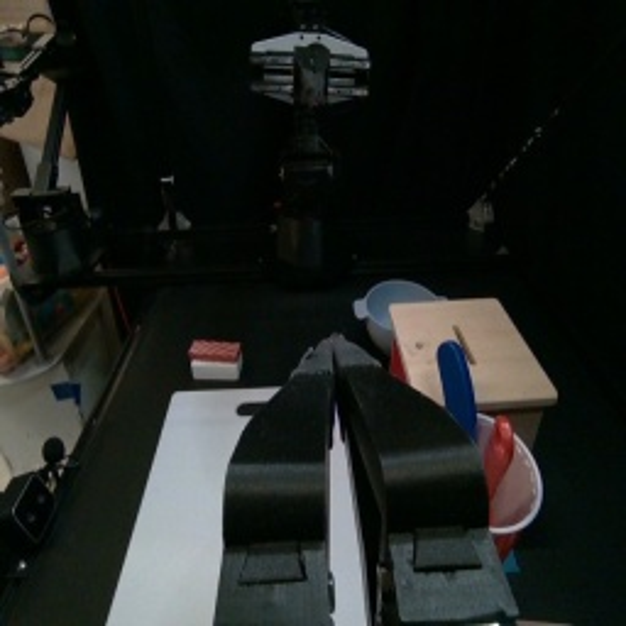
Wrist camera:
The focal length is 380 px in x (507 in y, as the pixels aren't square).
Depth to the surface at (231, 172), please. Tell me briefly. The surface at (231, 172) is at a depth of 33.8 in.
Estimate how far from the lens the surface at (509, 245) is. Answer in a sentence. From the lens, the surface at (509, 245) is about 33.3 in away.
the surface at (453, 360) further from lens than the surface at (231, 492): yes
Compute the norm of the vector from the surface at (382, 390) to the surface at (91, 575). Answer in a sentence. The 3D distance between the surface at (382, 390) and the surface at (91, 575) comes to 16.4 in.
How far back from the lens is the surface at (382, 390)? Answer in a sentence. The distance from the camera to the surface at (382, 390) comes out to 3.9 in.
